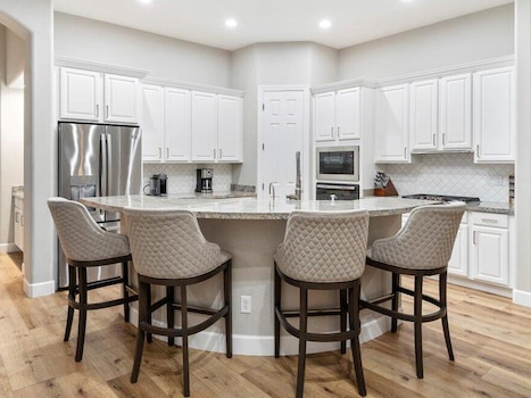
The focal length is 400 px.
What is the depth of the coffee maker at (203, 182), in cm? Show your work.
Endpoints: (204, 167), (204, 193)
Physical size ≈ 38.7 cm
Size in the image = 193 − 167 = 26 px
Depth = focal length × physical size ÷ size in the image = 400 × 38.7 ÷ 26 = 595.4 cm
